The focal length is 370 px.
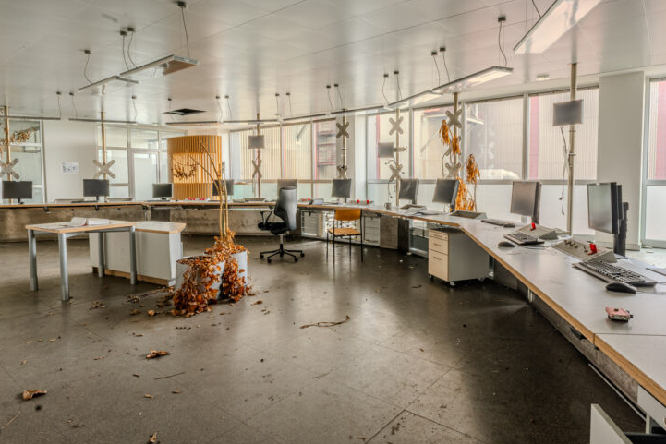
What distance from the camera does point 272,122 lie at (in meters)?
10.1

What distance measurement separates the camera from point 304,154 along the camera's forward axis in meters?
11.9

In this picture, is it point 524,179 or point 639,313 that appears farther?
point 524,179

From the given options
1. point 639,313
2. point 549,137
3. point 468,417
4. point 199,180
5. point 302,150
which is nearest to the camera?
point 639,313

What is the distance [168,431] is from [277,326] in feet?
5.08

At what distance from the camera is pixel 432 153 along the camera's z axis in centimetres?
910

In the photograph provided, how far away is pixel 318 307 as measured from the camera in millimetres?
4254

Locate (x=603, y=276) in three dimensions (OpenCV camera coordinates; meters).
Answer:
(1.51, 0.30, 1.90)

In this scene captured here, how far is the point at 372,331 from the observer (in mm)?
3512

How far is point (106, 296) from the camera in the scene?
4955 millimetres

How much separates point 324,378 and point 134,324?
228 cm

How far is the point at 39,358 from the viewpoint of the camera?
3288 mm

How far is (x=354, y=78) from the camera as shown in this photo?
269 inches

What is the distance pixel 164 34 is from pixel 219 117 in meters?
6.35

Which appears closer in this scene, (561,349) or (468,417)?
(468,417)

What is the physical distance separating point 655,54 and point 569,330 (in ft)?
16.8

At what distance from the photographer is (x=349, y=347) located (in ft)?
10.5

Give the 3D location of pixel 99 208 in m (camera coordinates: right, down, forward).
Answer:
(-5.87, -0.40, 10.23)

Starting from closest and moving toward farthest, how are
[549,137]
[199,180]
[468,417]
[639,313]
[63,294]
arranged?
[639,313], [468,417], [63,294], [549,137], [199,180]

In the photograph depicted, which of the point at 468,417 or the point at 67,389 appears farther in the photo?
the point at 67,389

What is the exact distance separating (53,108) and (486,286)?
429 inches

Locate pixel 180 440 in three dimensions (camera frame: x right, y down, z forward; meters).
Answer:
(-0.80, 1.18, 2.19)

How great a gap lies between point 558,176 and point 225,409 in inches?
303
